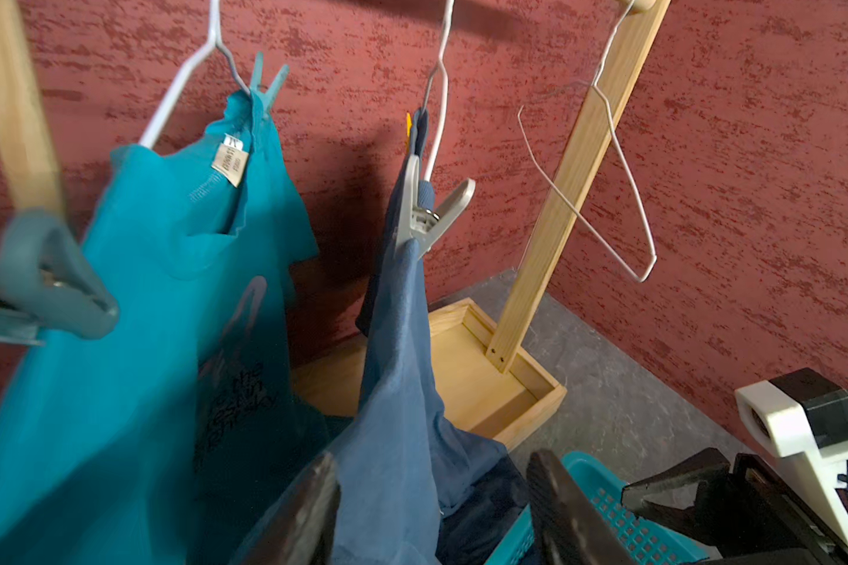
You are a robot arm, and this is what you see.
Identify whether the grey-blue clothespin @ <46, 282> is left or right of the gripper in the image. left
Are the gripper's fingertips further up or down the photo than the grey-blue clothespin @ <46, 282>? down
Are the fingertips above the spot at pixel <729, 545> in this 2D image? yes
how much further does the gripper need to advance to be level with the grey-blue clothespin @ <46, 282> ~8mm
